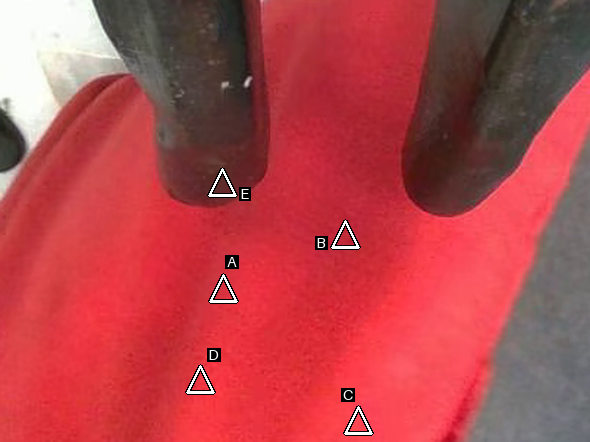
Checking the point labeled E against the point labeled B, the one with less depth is the point labeled E.
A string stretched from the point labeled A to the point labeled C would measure 39 millimetres.
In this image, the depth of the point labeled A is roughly 123 millimetres.
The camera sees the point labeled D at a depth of 117 millimetres.
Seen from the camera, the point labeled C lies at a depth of 105 millimetres.
